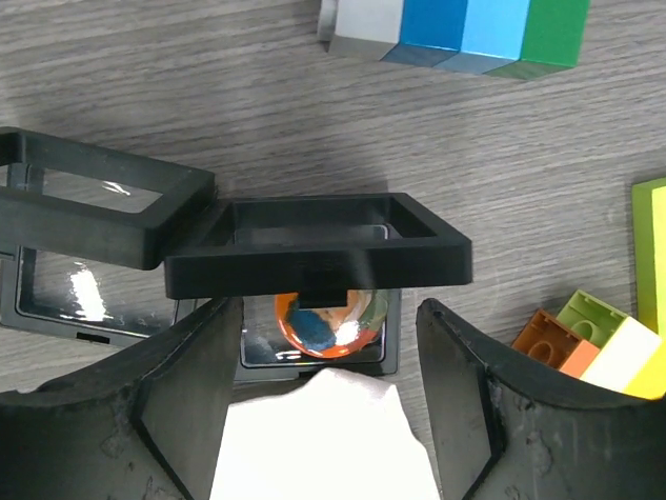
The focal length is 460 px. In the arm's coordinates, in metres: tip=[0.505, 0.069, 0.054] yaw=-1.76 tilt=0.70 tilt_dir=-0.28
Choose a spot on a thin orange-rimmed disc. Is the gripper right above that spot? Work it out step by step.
Thin orange-rimmed disc: at (354, 320)
Where the gripper would land: (321, 279)
Error right in the picture ≈ 0.011 m
Error up in the picture ≈ -0.012 m
Picture right, in the arm's axes = (cos(yaw), sin(yaw)) = (cos(-1.76), sin(-1.76)) = (-0.188, -0.982)
Picture up, in the arm's axes = (-sin(yaw), cos(yaw)) = (0.982, -0.188)
Move = error right × picture right + error up × picture up = 0.011 × (-0.188, -0.982) + (-0.012) × (0.982, -0.188) = (-0.014, -0.009) m
Goal = tip + move = (0.505, 0.069) + (-0.014, -0.009) = (0.491, 0.060) m
Distance to move = √((-0.014)² + (-0.009)²) = 0.017 m
Lined up (within 0.02 m)? 0.017 < 0.02, so yes
